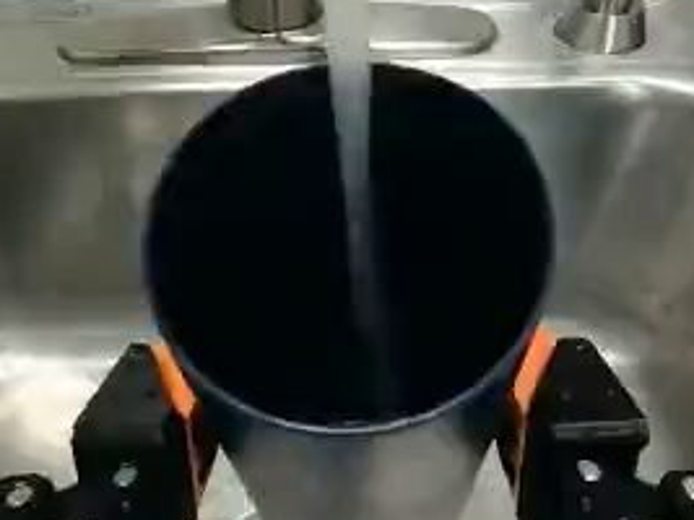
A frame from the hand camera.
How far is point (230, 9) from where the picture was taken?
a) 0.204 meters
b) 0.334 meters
b
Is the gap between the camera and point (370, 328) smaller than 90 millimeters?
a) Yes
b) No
b
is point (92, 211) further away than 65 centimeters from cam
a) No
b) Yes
a
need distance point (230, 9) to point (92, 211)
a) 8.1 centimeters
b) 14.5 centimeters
b
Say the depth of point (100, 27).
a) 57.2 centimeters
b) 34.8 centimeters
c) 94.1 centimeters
b
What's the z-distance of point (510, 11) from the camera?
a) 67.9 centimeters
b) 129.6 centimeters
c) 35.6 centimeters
c
